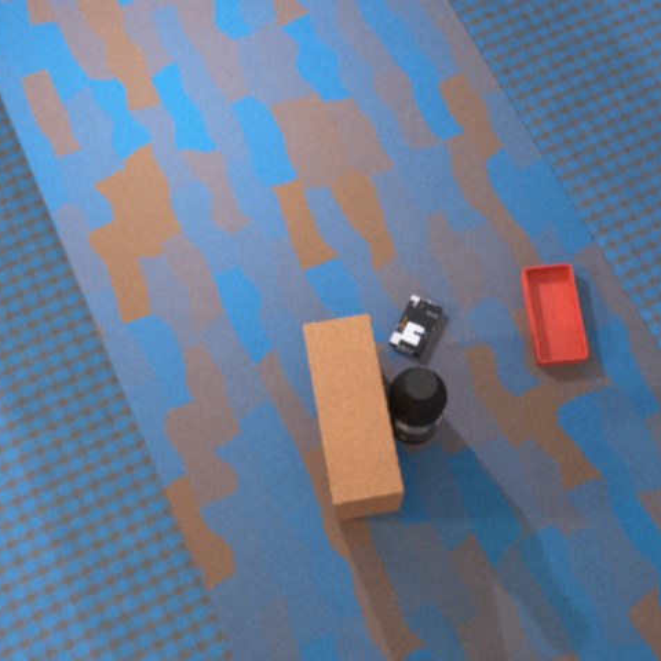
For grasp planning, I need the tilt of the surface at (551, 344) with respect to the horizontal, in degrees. 0 deg.
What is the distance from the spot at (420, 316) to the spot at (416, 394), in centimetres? 18cm.
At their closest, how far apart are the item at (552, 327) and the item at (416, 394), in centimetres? 12cm.
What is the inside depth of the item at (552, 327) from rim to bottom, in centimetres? 2cm.
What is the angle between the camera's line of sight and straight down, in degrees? 18 deg.
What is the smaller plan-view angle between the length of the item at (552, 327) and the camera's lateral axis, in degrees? 84 deg.
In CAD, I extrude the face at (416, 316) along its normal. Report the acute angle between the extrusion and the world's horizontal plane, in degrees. 90 deg.
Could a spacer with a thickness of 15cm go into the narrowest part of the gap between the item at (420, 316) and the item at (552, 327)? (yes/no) No.
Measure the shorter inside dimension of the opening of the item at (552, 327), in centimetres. 5cm.
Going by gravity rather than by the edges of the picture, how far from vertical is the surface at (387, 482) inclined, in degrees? 90 deg.
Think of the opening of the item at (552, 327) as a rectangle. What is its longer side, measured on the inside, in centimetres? 11cm.
